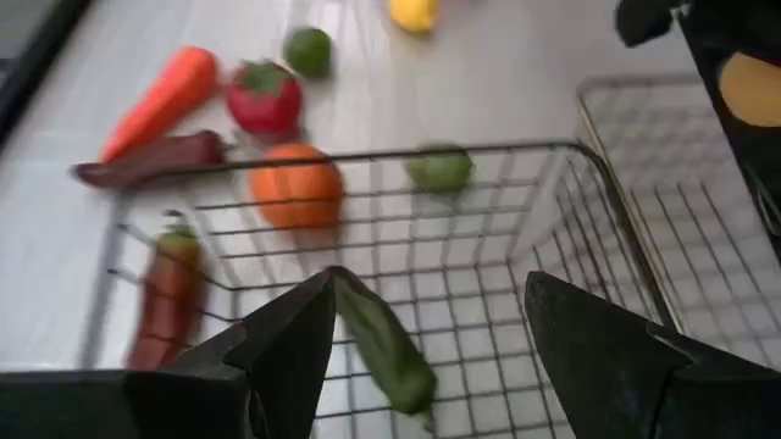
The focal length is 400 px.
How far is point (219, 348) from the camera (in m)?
0.065
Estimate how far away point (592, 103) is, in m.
0.431
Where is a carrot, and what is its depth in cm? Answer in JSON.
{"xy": [183, 89], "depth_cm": 37.3}
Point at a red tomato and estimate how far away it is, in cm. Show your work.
Location: (264, 98)
Endpoints: (226, 95), (301, 100)
Span in the image = sqrt((301 - 226)^2 + (100 - 95)^2) = 75 px
True span ≈ 6.3 cm
Depth = focal length * true span / span in the image = 400 * 6.3 / 75 = 33.6 cm
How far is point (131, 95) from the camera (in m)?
0.397
